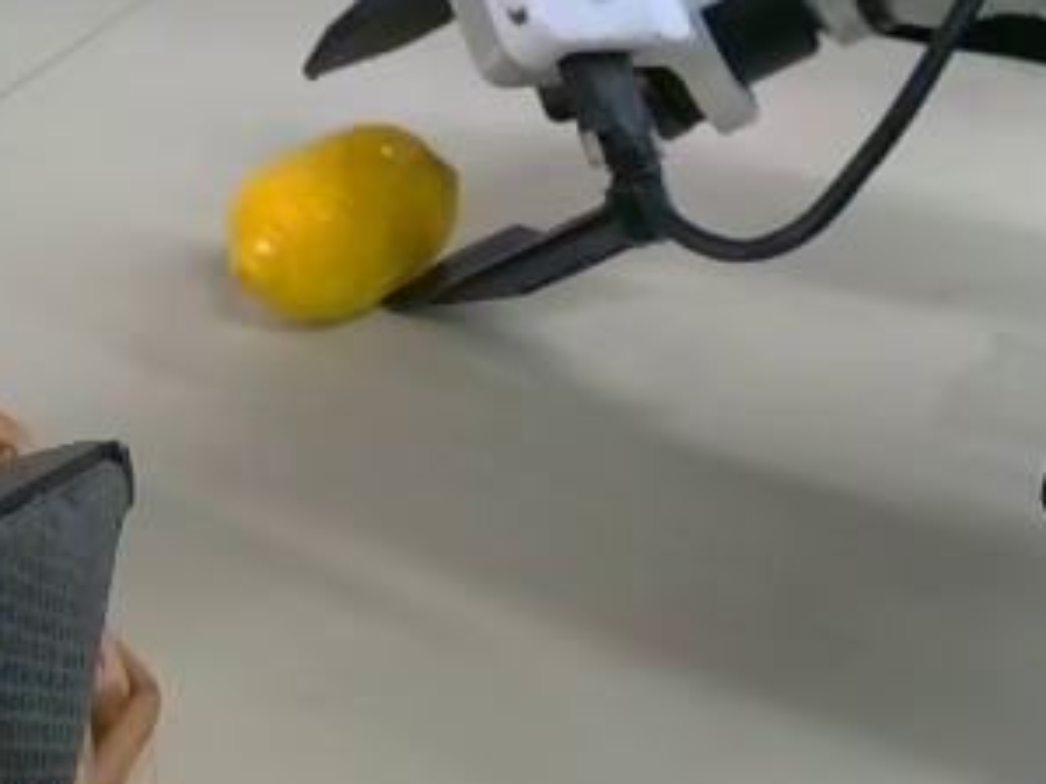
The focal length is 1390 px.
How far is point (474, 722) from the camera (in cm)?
27.2
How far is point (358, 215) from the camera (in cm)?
37.1
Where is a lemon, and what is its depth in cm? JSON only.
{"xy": [344, 225], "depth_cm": 36.9}
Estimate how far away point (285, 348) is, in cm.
37.4
